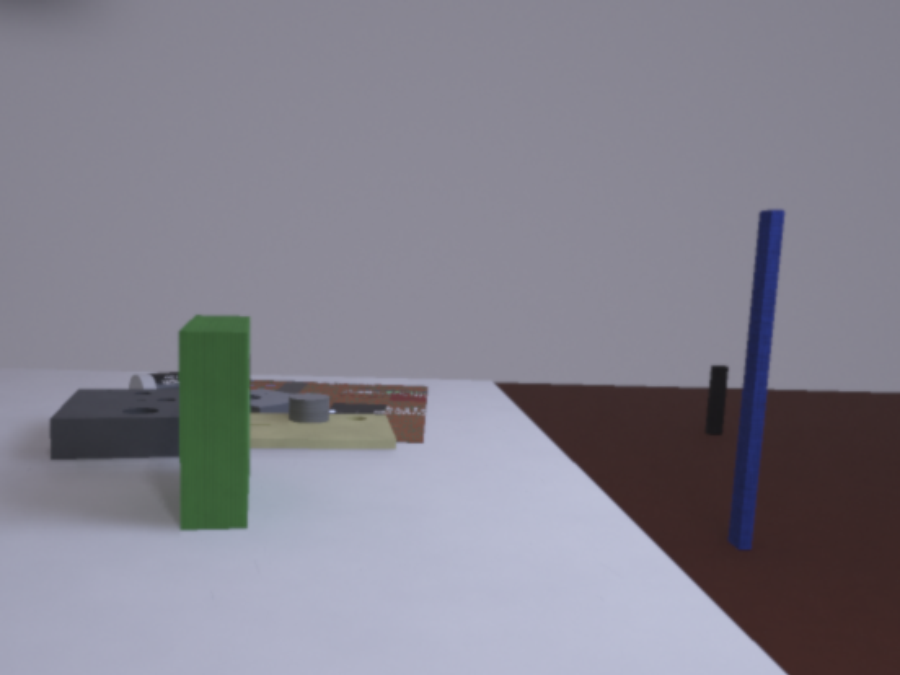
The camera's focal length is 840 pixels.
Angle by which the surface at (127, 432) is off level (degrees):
90 deg
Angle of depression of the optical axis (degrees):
5 deg
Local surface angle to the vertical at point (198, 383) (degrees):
0 deg
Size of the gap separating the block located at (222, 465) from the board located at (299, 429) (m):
0.086 m
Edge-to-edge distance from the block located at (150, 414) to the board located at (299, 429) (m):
0.010 m
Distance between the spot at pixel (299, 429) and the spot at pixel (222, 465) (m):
0.282 m
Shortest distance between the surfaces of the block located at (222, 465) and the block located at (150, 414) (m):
0.055 m
